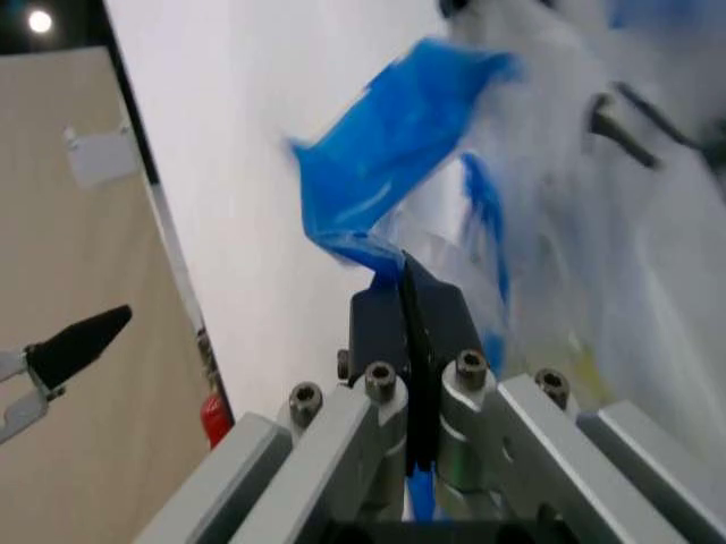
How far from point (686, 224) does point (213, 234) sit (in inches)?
26.91

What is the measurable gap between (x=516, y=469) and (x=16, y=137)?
236.0cm

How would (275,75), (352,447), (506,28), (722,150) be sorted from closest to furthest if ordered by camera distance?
1. (352,447)
2. (722,150)
3. (506,28)
4. (275,75)

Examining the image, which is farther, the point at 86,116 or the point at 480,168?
the point at 86,116

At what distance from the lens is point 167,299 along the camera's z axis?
2.003 m

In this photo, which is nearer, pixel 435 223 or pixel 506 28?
pixel 506 28

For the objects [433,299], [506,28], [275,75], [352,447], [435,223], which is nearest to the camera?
[352,447]

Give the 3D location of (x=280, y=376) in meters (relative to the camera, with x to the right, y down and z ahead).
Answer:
(-0.133, 0.134, 0.625)

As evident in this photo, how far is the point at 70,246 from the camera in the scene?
69.84 inches

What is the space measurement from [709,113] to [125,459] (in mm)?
2192

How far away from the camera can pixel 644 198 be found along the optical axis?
0.194 m

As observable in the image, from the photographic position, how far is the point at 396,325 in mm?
110

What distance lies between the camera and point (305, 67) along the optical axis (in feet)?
1.356

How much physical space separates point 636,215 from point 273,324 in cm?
50.6

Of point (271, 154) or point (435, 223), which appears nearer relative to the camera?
point (435, 223)

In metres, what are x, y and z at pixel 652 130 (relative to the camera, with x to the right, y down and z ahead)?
(0.154, -0.055, 0.190)

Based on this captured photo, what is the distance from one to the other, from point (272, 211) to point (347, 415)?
0.478 metres

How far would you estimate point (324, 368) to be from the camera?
0.521 metres

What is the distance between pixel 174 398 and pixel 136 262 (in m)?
0.578

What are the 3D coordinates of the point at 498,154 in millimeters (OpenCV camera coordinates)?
(88, -56, 232)

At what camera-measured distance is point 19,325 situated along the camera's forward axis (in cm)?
162.0

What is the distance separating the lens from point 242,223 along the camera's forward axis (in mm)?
607

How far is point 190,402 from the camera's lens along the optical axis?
6.502ft
